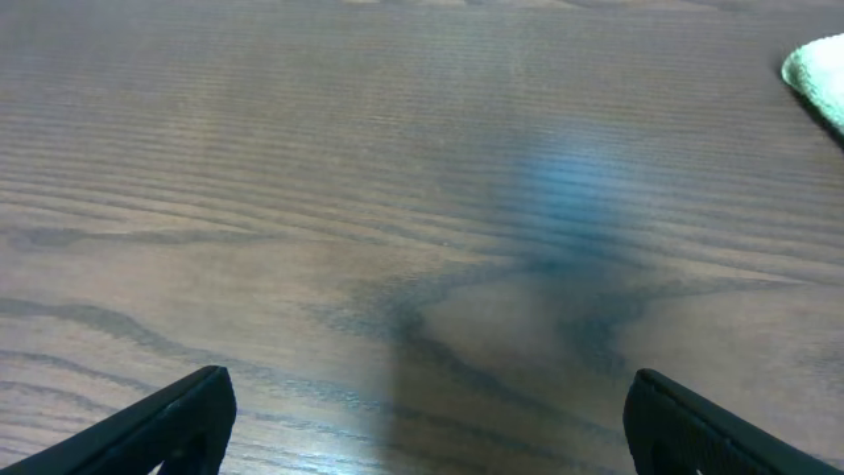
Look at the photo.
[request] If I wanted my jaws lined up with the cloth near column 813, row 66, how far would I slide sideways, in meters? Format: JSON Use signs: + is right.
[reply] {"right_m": 0.209}
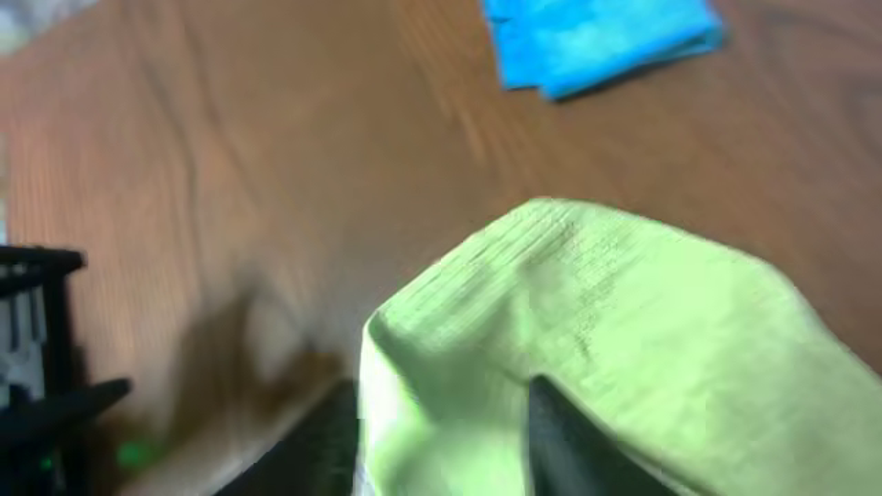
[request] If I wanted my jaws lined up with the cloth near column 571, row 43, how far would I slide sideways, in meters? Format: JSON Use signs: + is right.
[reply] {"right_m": 0.102}
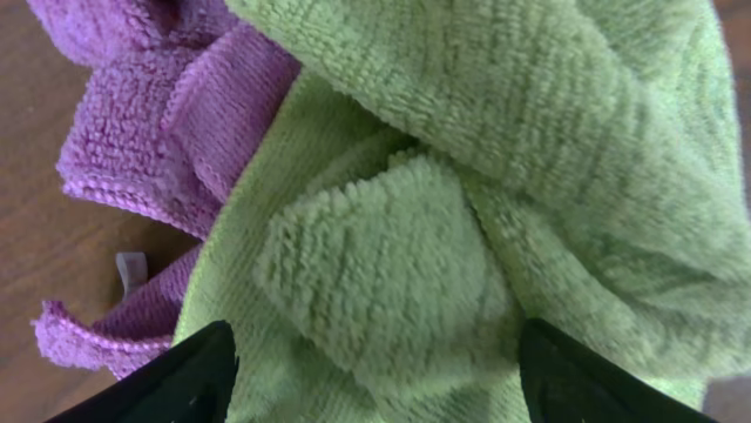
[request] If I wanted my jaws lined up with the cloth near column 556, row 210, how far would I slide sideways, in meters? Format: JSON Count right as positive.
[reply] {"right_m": 0.041}
